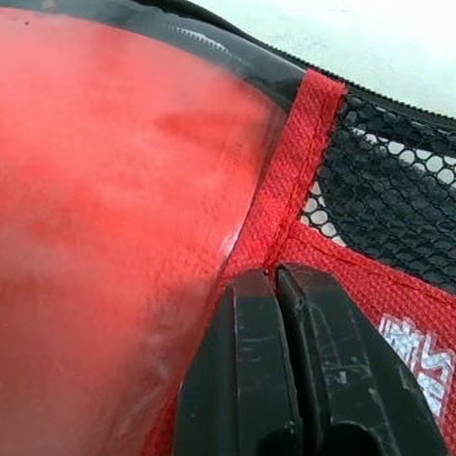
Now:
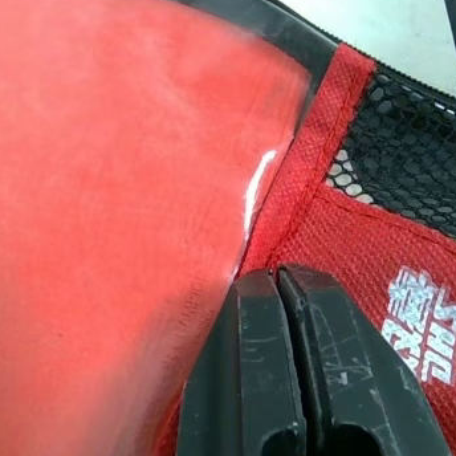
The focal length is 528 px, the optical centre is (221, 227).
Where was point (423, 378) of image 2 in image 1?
hidden
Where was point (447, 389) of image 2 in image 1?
out of view
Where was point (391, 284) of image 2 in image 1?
hidden
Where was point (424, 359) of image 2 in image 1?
hidden
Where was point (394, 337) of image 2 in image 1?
hidden
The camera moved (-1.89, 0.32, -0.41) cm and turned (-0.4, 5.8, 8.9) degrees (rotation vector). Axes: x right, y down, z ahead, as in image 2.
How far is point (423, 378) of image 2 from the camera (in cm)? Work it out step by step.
Same point in image 1: hidden, so can't triangulate
Estimated depth ≈ 9.8 cm
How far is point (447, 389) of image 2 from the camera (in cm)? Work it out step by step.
Same point in image 1: out of view, so can't triangulate
Estimated depth ≈ 9.7 cm
